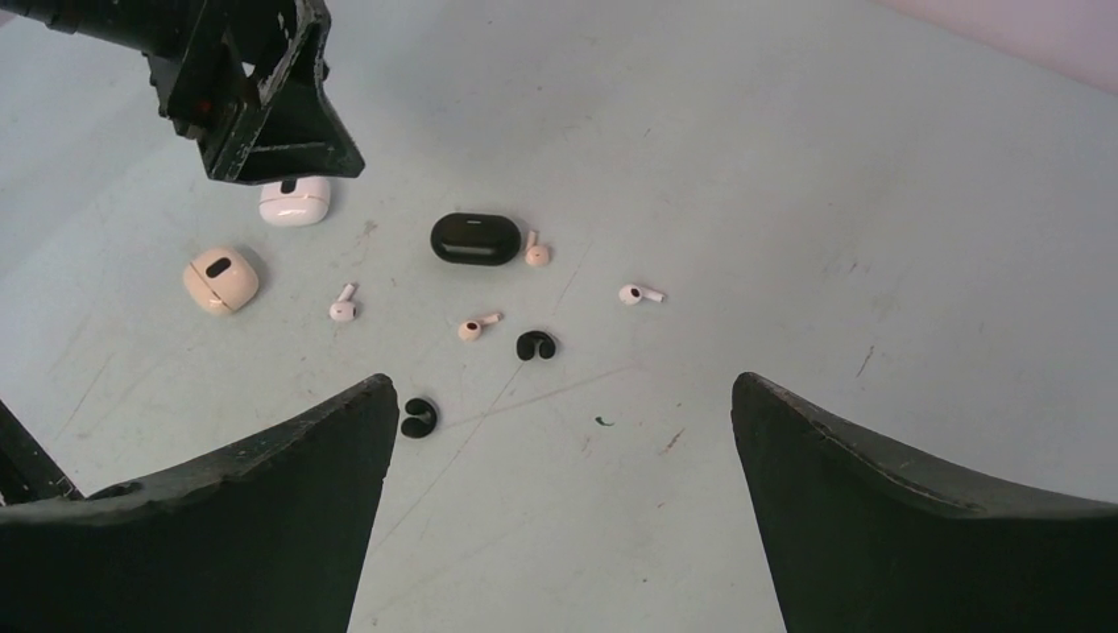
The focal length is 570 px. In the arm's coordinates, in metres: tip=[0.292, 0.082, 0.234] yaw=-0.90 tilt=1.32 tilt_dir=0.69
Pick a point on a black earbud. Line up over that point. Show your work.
Black earbud: pixel (533, 342)
Spot straight below the gripper: (589, 497)
Gap right in the image: about -0.036 m
Gap up in the image: about 0.101 m
Image right, in the arm's axes = (cos(yaw), sin(yaw)) = (cos(-0.90), sin(-0.90)) = (0.622, -0.783)
Image up, in the arm's axes = (-sin(yaw), cos(yaw)) = (0.783, 0.622)
Move = gap right * image right + gap up * image up = -0.036 * (0.622, -0.783) + 0.101 * (0.783, 0.622) = (0.057, 0.091) m
Target = tip + move = (0.292, 0.082) + (0.057, 0.091) = (0.349, 0.173) m
Distance to move = sqrt(0.057^2 + 0.091^2) = 0.107 m
Lined up to begin with (within 0.02 m)? 0.107 >= 0.02, so no
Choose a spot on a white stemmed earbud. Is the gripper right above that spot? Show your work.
White stemmed earbud: pixel (343, 310)
Spot straight below the gripper: (589, 497)
Gap right in the image: about -0.174 m
Gap up in the image: about 0.129 m
Image right, in the arm's axes = (cos(yaw), sin(yaw)) = (cos(-0.90), sin(-0.90)) = (0.622, -0.783)
Image up, in the arm's axes = (-sin(yaw), cos(yaw)) = (0.783, 0.622)
Move = gap right * image right + gap up * image up = -0.174 * (0.622, -0.783) + 0.129 * (0.783, 0.622) = (-0.007, 0.216) m
Target = tip + move = (0.292, 0.082) + (-0.007, 0.216) = (0.285, 0.298) m
Distance to move = sqrt((-0.007)^2 + 0.216^2) = 0.216 m
Lined up (within 0.02 m)? 0.216 >= 0.02, so no
